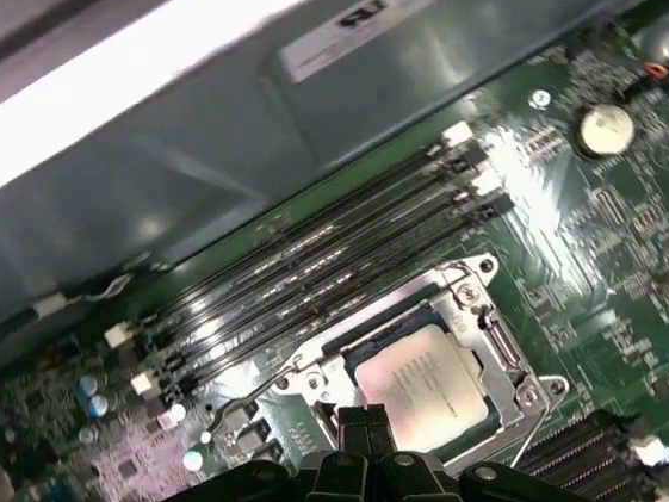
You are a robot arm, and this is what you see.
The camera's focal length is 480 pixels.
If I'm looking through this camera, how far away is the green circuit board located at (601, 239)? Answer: 7 inches.
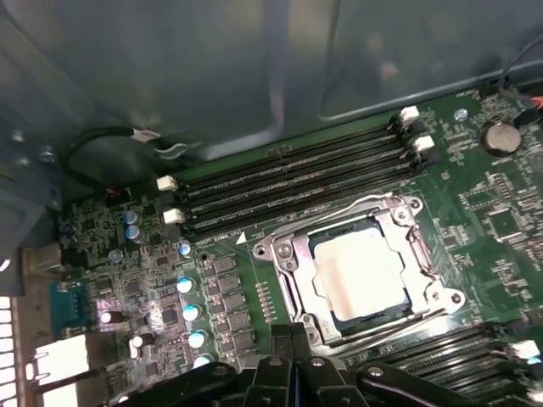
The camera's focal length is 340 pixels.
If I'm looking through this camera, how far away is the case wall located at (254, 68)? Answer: 6 inches.
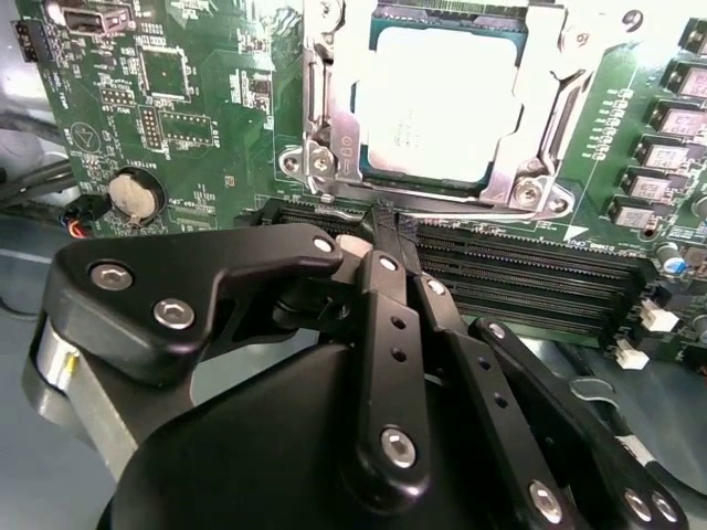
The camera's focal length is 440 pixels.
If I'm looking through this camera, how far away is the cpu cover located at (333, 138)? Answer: 6 inches.
